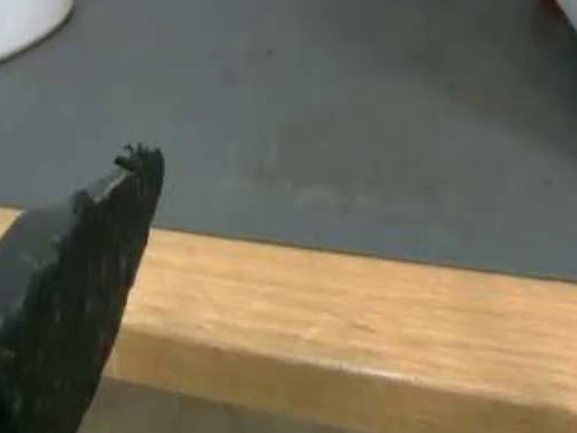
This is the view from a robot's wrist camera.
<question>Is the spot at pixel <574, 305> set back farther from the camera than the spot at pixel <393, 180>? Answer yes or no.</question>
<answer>no</answer>
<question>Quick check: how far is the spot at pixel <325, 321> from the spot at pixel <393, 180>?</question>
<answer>0.081 metres</answer>
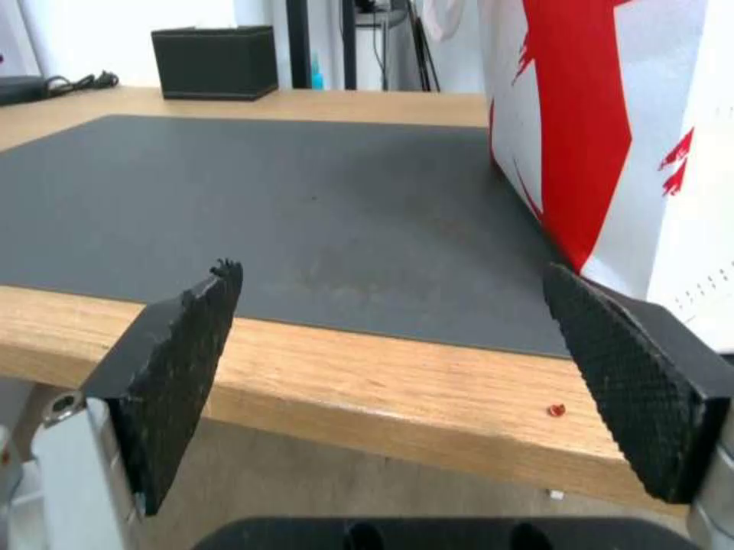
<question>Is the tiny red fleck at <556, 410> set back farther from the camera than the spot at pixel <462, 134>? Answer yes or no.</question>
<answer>no</answer>
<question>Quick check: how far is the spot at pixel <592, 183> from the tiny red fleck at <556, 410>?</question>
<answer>0.105 metres</answer>
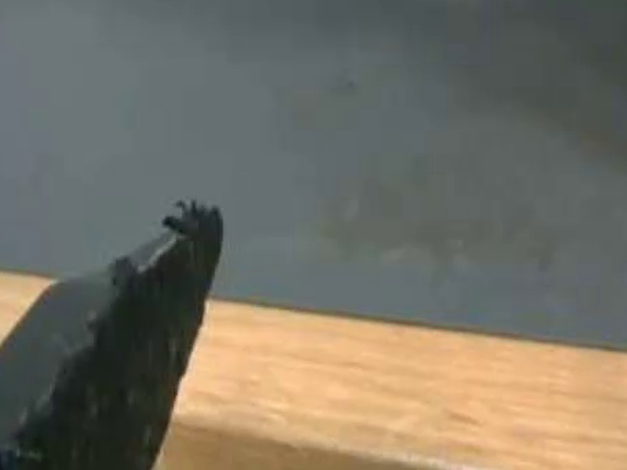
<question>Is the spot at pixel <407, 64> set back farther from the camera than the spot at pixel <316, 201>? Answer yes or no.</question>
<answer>yes</answer>
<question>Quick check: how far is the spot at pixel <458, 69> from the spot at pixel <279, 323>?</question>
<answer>0.193 metres</answer>
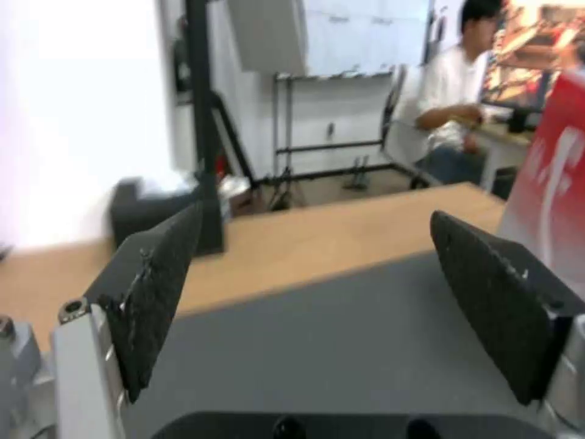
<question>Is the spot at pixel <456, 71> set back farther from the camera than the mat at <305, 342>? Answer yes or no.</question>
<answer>yes</answer>
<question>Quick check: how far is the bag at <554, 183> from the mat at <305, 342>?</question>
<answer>0.362 metres</answer>
